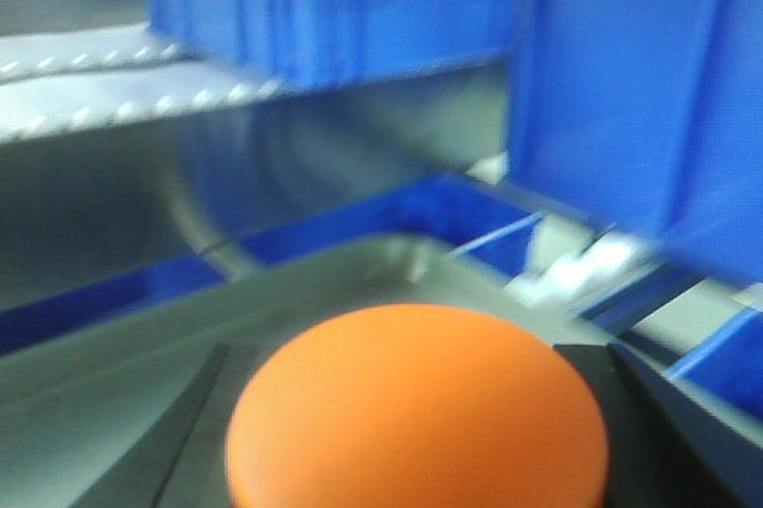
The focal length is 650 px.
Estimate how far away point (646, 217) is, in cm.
36.9
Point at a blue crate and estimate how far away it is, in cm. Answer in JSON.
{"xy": [311, 3], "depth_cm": 57.8}
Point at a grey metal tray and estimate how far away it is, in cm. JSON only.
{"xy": [83, 394], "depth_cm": 24.9}
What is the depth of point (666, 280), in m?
0.369
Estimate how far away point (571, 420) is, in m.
0.080
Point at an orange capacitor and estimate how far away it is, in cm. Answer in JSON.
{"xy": [408, 429], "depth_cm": 7.5}
